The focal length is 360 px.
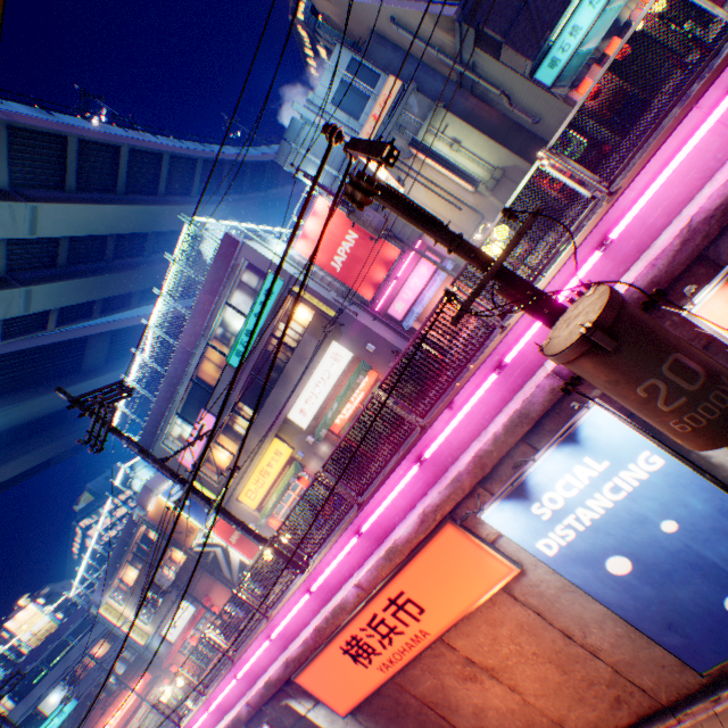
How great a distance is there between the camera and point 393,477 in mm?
7543

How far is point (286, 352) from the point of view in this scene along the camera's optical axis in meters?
20.0

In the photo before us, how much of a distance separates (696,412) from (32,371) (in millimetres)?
40416

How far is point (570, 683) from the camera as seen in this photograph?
7.46 meters

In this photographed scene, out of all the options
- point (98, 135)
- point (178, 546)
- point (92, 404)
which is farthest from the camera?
point (178, 546)

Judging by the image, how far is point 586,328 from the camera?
313cm

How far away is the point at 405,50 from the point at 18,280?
2574 centimetres

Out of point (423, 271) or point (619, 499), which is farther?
point (423, 271)

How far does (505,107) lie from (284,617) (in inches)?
822

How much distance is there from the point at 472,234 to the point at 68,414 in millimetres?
41489

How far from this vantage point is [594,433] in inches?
210

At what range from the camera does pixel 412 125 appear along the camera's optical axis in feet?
54.2

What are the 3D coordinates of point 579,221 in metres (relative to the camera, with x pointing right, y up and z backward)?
(3.50, 2.32, -5.91)

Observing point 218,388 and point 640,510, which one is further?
point 218,388

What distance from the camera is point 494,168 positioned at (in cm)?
1619

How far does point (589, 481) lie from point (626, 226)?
3836mm

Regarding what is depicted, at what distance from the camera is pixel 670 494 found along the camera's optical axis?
5293 mm

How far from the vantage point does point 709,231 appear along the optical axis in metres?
4.71

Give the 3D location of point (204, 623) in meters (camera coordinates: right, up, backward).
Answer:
(-14.12, -22.96, -32.16)

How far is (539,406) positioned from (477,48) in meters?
14.9

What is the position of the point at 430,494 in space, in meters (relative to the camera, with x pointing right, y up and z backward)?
(1.29, -2.53, -7.08)

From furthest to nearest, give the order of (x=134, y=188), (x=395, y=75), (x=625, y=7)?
(x=134, y=188)
(x=395, y=75)
(x=625, y=7)

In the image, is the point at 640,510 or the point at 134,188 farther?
the point at 134,188
